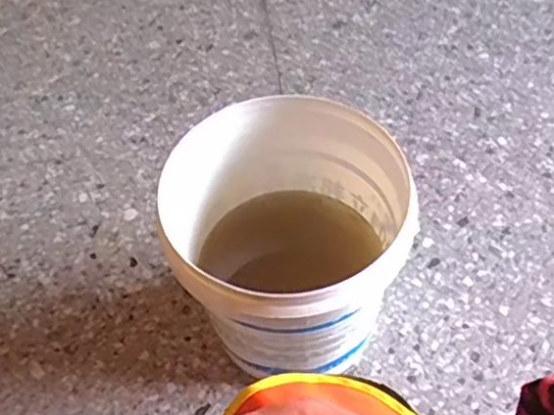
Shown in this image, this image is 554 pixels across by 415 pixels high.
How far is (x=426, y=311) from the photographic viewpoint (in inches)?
35.46

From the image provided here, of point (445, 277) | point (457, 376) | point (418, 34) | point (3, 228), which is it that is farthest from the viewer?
point (418, 34)

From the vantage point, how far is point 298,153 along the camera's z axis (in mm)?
818

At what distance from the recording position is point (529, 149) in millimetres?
1064

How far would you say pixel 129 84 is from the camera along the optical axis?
1205 millimetres

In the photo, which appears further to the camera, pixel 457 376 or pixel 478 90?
pixel 478 90

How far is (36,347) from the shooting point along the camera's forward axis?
89.9 centimetres

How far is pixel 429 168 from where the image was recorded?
3.466ft

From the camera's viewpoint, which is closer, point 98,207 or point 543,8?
point 98,207

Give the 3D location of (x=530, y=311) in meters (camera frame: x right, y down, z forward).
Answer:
(0.365, 0.150, 0.888)

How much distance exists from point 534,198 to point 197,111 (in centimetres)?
60.4

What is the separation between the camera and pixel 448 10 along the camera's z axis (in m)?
1.30

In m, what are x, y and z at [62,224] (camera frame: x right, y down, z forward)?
(-0.349, 0.028, 1.024)

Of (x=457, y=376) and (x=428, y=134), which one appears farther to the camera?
(x=428, y=134)

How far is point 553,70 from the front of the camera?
117.6cm

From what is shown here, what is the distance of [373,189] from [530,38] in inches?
25.78

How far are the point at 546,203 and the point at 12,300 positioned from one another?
2.776 feet

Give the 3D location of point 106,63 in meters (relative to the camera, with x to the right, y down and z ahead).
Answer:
(-0.333, -0.282, 1.238)

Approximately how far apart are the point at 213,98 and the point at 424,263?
50.2 centimetres

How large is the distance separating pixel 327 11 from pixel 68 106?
557mm

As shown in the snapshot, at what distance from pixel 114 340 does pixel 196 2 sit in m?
0.77

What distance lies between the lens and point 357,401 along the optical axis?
0.45 m

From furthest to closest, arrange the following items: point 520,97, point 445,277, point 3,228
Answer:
point 520,97 → point 3,228 → point 445,277
